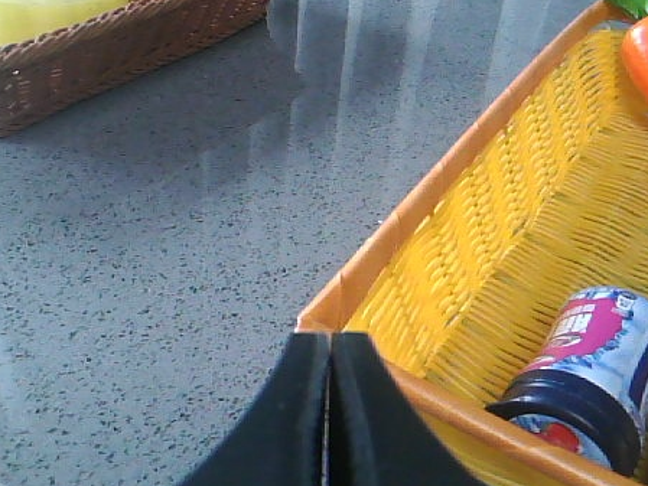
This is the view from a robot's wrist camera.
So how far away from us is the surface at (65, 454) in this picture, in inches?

The surface at (65, 454) sits about 11.2 in away.

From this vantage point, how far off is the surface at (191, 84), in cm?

Its depth is about 51.4 cm.

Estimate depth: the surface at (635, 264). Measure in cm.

Close to 37.6 cm.

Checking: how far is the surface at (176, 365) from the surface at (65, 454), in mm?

I get 57 mm.

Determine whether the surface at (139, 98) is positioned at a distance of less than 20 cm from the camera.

no

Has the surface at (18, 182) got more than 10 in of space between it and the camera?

yes

